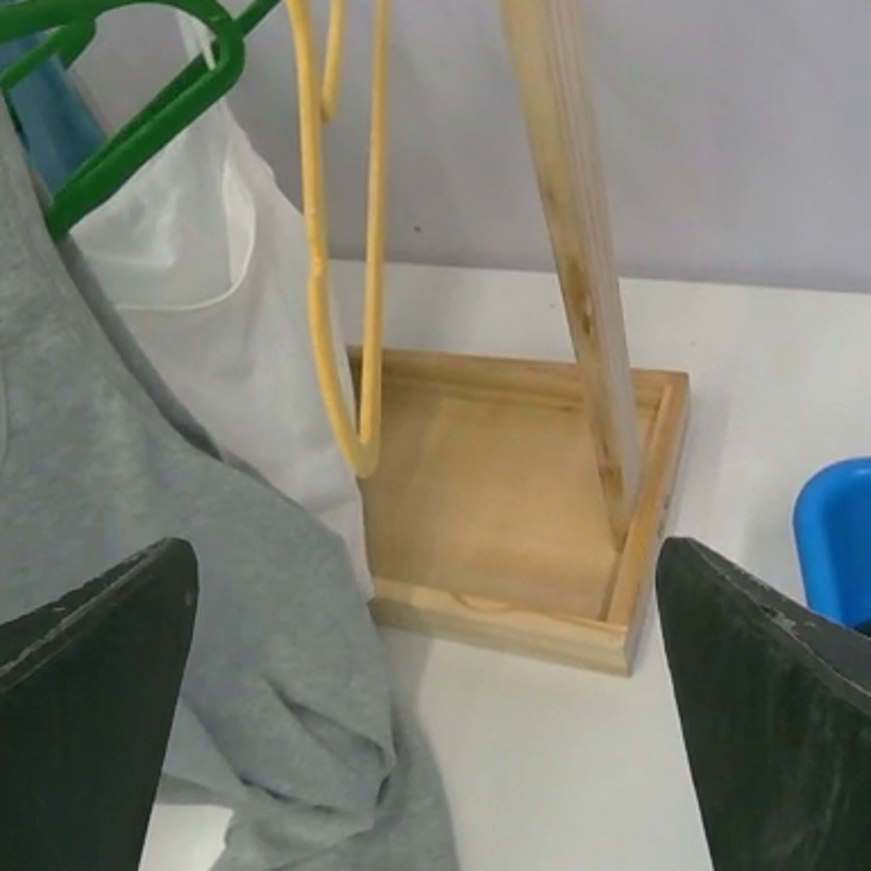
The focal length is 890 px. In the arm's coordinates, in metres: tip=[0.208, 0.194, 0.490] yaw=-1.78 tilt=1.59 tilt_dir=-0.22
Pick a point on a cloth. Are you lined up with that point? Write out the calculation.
Cloth: at (66, 470)
Going straight down, the gripper lands: below the picture
Error right in the picture ~ -0.210 m
Error up in the picture ~ 0.170 m
Picture right, in the arm's axes = (cos(yaw), sin(yaw)) = (cos(-1.78), sin(-1.78)) = (-0.208, -0.978)
Picture up, in the arm's axes = (-sin(yaw), cos(yaw)) = (0.978, -0.208)
Move = error right * picture right + error up * picture up = -0.210 * (-0.208, -0.978) + 0.170 * (0.978, -0.208) = (0.210, 0.170) m
Target = tip + move = (0.208, 0.194) + (0.210, 0.170) = (0.418, 0.364) m
Distance to move = sqrt(0.210**2 + 0.170**2) = 0.270 m
Lined up (within 0.02 m)? 0.270 >= 0.02, so no
